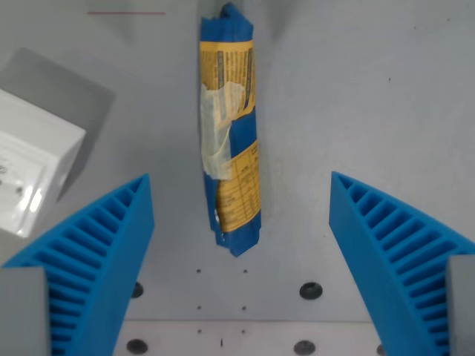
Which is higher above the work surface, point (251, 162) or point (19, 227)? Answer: point (19, 227)
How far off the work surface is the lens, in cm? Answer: around 28.1 cm
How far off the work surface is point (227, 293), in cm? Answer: around 0.0 cm
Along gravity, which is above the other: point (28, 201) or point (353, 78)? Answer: point (28, 201)
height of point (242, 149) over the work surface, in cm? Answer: around 2.6 cm
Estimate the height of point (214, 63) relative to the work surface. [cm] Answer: around 3.2 cm
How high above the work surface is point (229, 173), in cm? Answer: around 3.4 cm
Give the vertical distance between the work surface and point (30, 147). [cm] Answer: around 4.6 cm
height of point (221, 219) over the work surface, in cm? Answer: around 3.5 cm
